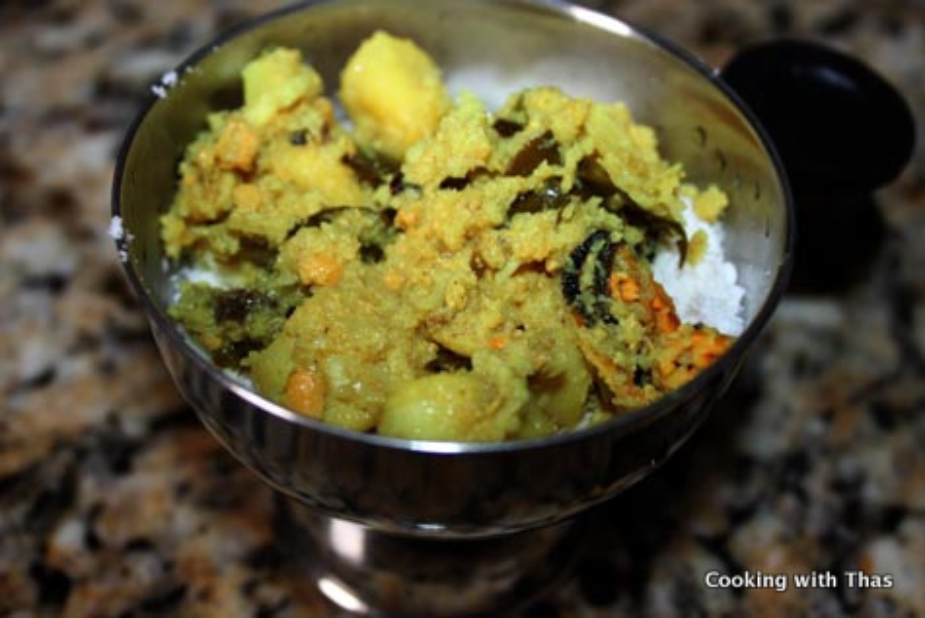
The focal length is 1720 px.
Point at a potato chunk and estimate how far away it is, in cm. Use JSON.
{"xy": [392, 94], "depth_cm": 29.8}
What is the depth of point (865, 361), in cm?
34.1
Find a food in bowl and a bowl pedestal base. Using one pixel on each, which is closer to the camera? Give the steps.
Food in bowl: at (443, 254), depth ~ 27.4 cm
Bowl pedestal base: at (427, 568), depth ~ 30.6 cm
Compare the depths: 27.4 < 30.6
Closer: food in bowl
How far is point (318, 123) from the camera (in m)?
0.293
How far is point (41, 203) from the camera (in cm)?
35.5
